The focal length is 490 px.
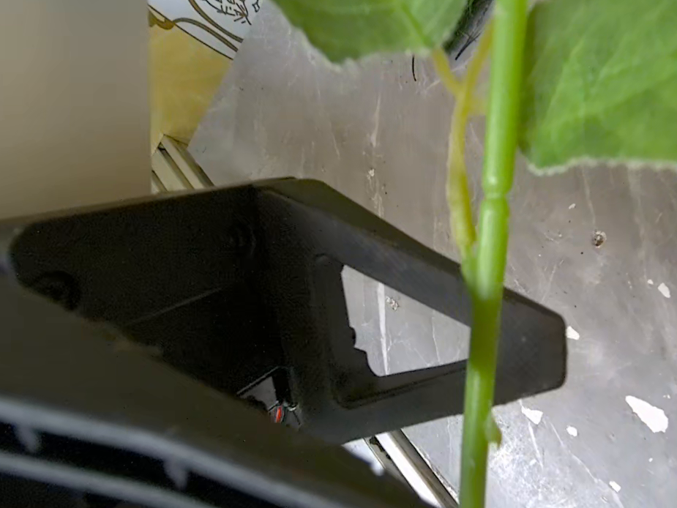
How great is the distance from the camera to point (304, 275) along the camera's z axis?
130mm

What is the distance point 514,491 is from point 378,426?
205 mm

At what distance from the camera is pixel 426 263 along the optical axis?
0.358ft

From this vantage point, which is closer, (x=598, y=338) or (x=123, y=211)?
(x=123, y=211)

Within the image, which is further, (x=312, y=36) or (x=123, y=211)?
(x=123, y=211)

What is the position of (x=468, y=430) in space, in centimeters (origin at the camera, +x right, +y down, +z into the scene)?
(2.2, 2.8, 7.9)

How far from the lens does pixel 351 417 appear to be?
0.433 feet

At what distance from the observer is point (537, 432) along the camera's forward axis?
0.279 m

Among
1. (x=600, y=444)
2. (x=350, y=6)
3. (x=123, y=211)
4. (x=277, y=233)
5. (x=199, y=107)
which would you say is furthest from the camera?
(x=199, y=107)

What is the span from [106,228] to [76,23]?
0.035m

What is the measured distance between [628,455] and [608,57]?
0.834 feet

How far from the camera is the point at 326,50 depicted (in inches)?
3.10

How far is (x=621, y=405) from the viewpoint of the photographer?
24.9 cm

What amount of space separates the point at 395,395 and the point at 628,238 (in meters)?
0.221

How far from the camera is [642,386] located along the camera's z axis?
0.801 feet

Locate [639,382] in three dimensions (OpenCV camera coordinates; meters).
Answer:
(0.171, 0.068, 0.246)

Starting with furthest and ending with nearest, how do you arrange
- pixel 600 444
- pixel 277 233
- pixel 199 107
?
1. pixel 199 107
2. pixel 600 444
3. pixel 277 233

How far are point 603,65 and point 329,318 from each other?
0.291ft

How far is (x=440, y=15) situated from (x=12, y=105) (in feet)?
0.258

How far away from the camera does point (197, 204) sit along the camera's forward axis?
0.401ft

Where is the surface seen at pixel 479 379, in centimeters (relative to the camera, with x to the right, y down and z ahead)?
(2.3, 1.9, 7.7)

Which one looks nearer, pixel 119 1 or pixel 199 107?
pixel 119 1

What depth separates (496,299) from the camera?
7.5cm
